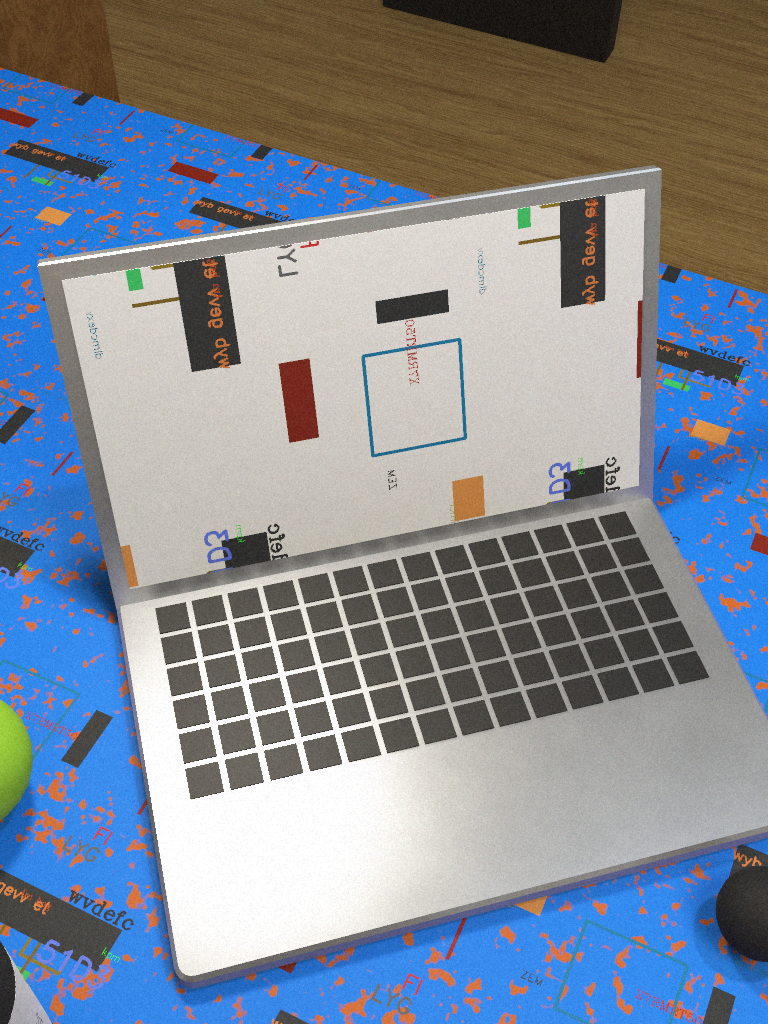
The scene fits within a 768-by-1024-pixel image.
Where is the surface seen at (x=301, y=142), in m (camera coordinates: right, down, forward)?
(-0.137, -0.615, 2.031)

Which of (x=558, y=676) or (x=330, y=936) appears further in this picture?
(x=558, y=676)

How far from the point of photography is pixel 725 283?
826 mm

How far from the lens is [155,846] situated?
21.86 inches

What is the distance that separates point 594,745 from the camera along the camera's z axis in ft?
1.935

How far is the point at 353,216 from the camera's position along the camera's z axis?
573 mm

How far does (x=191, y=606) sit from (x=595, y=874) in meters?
0.243

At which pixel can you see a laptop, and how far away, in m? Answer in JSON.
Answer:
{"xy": [400, 566], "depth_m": 0.656}

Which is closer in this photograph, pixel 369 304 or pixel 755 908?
pixel 755 908

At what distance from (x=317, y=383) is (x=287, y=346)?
0.025 m

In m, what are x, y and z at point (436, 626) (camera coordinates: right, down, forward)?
(0.027, 0.059, 0.631)

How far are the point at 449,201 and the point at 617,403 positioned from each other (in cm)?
15.0

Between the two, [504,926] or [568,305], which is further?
[568,305]

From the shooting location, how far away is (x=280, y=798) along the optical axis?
1.869 ft

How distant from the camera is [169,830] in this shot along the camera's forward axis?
559mm

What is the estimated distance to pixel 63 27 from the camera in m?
1.851

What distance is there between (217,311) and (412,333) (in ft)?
0.321

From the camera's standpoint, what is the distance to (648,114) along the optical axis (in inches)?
82.65
